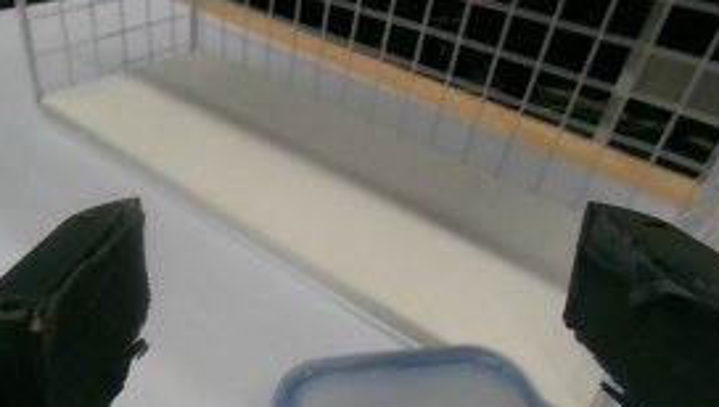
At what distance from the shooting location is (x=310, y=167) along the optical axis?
1.214ft

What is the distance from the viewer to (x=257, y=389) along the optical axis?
243mm

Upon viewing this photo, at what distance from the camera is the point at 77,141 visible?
1.249 feet

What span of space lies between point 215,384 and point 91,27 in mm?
450

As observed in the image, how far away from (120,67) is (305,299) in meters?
0.287

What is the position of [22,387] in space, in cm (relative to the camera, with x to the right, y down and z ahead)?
(-3.7, 2.0, 5.9)

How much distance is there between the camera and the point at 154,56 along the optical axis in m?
0.484

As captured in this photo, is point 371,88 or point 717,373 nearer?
point 717,373

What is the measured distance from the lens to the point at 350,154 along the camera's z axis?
1.286 feet

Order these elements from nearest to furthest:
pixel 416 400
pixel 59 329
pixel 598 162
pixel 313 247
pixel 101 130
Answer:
pixel 59 329
pixel 416 400
pixel 313 247
pixel 101 130
pixel 598 162

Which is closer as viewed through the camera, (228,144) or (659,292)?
(659,292)

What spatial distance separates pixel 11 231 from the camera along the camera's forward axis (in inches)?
11.68

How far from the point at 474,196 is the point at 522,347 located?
0.403ft

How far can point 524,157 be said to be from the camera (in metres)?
0.435

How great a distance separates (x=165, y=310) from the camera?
0.270 meters

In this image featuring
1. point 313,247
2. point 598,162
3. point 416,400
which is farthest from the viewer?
point 598,162

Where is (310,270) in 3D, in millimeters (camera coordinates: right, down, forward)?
(-26, 35, 300)

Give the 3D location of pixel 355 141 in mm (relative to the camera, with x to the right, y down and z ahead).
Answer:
(-4, -44, 409)

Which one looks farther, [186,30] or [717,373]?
[186,30]

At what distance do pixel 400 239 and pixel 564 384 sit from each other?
0.111 m

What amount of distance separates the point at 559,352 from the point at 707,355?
0.213m

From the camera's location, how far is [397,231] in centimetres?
33.0

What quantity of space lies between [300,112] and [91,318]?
0.372 metres
